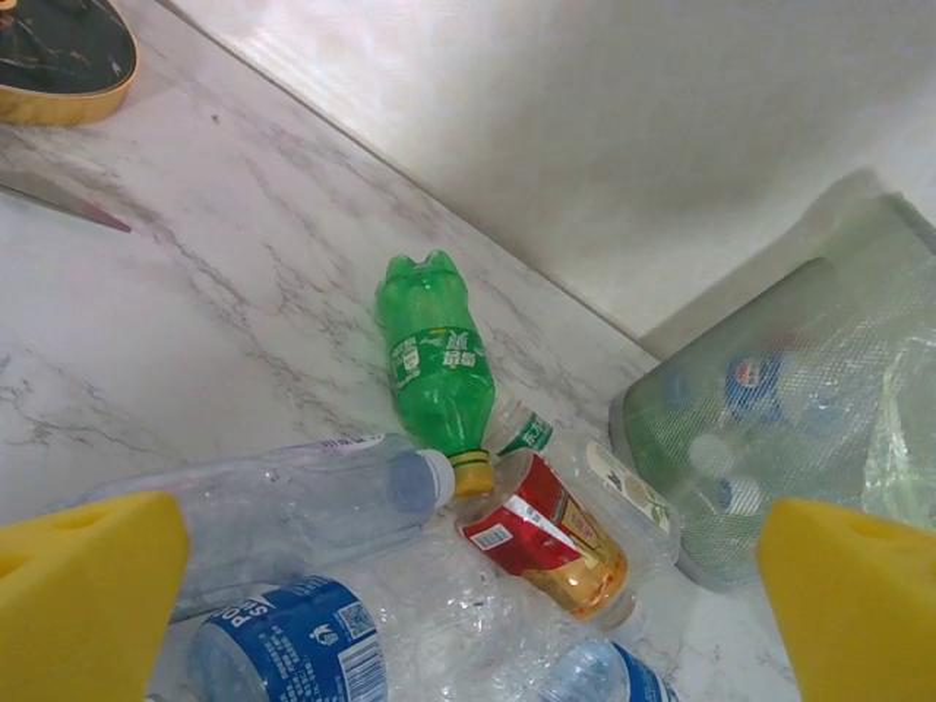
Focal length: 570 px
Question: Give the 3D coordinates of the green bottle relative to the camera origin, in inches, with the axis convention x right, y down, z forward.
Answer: [-0.6, 0.6, 13.1]

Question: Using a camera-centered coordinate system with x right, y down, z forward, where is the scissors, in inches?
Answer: [-8.3, -3.0, 10.9]

